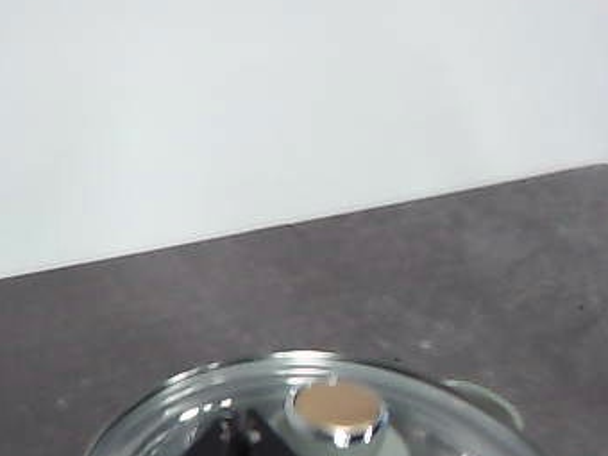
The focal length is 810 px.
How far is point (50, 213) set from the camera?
826 mm

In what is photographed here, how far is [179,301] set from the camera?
0.79m

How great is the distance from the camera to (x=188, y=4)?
0.81 meters

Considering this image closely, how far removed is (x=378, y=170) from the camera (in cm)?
103.5

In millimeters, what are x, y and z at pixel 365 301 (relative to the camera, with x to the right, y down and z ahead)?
(62, 74, 818)

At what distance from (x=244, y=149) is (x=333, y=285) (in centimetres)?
19.3

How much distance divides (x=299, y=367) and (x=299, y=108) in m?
0.50

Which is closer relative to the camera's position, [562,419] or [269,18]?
[562,419]

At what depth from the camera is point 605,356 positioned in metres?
0.76

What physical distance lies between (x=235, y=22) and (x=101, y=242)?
0.896 feet

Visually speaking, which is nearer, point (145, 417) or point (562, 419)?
point (145, 417)

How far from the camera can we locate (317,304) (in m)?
0.80

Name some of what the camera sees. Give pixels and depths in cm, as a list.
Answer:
- lid [342,442]: 33.9 cm

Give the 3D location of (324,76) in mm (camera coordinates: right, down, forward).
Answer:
(22, -172, 934)

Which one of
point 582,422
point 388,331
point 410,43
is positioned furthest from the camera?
point 410,43

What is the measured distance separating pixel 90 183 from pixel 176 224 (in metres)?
0.12

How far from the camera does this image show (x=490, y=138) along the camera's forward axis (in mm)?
1111

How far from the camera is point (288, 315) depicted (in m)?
0.78
